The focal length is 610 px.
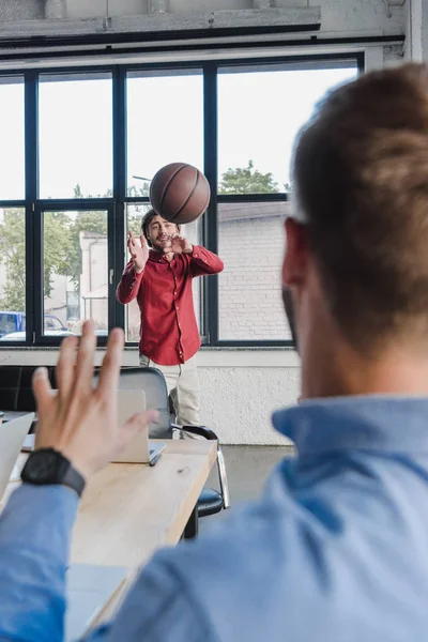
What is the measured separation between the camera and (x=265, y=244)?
15.4 ft

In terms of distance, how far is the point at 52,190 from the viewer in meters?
4.79

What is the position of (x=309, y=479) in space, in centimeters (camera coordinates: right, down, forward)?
(6, 11, 41)

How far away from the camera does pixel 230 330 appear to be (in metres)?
4.70

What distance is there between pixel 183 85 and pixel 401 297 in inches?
182

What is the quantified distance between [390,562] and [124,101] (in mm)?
4759

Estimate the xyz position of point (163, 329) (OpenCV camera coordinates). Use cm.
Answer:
(-29, 5, 350)

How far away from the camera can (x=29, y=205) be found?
15.8 feet

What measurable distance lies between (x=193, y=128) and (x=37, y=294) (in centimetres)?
177

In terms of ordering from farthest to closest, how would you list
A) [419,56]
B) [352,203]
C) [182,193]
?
[419,56], [182,193], [352,203]

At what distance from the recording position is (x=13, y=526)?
536mm

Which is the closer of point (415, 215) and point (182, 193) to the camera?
point (415, 215)

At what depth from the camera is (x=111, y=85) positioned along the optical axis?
4.70 metres

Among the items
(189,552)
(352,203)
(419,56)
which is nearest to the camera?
(189,552)

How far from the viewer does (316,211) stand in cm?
45

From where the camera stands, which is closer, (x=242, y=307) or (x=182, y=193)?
(x=182, y=193)

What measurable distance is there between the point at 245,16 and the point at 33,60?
1.65m

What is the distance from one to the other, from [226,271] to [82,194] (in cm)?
127

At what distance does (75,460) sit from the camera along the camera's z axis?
0.57 meters

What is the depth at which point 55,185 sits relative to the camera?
4.79 m

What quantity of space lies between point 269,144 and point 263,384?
1828 mm

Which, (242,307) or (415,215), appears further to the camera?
(242,307)

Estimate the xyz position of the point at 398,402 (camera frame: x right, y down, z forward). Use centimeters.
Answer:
(13, 6, 41)
